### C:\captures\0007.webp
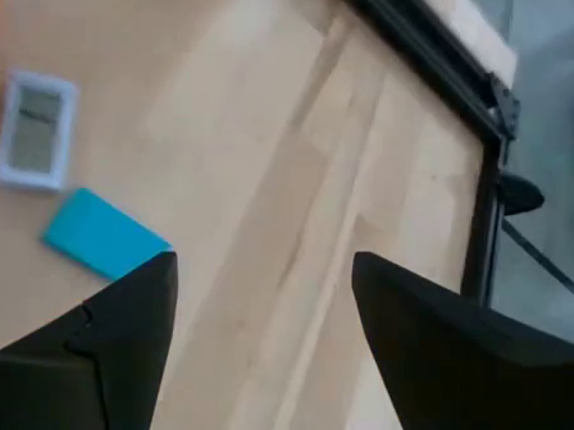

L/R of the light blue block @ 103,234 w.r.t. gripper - left
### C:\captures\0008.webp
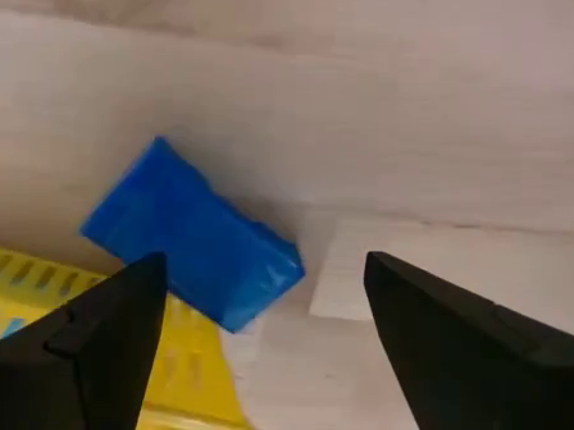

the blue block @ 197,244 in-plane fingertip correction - left 2 cm, up 0 cm
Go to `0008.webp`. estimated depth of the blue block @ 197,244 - 12 cm
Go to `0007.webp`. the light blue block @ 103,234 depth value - 23 cm
